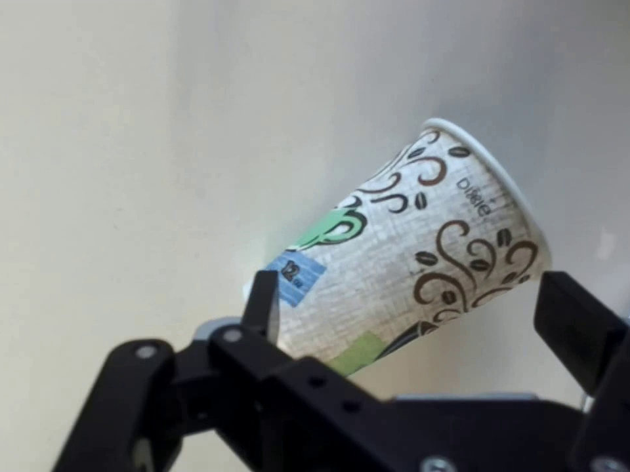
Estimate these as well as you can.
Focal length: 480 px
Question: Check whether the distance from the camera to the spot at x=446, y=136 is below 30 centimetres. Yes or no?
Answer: yes

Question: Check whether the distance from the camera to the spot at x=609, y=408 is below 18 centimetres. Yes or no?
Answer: yes

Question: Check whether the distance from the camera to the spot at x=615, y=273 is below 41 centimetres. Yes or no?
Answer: yes

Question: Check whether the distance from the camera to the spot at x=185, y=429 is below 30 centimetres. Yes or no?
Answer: yes

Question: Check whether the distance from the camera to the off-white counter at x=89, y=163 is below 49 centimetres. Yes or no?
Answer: yes

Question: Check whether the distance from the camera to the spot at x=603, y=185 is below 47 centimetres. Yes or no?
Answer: yes

